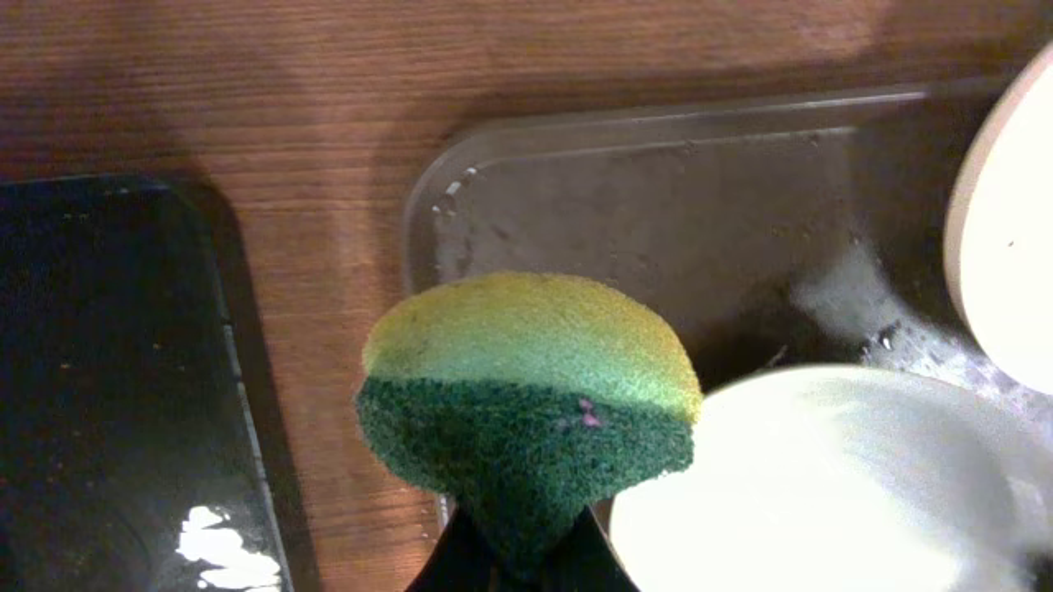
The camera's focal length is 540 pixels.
Operator: check: width of the sponge at <532, 395> < 20 millimetres? True or false?
Robot: false
